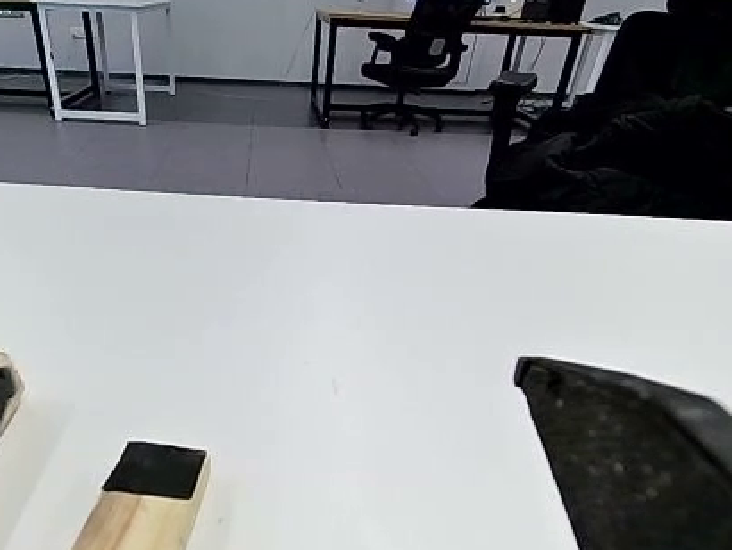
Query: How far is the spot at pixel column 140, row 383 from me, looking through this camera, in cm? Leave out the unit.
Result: 19.2
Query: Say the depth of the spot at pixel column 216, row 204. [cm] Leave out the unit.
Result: 35.3
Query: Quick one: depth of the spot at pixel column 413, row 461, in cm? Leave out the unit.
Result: 17.9
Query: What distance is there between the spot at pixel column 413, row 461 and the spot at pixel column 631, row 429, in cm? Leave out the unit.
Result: 11.3
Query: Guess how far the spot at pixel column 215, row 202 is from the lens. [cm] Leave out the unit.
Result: 35.6
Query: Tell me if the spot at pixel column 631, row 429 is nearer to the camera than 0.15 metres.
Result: yes
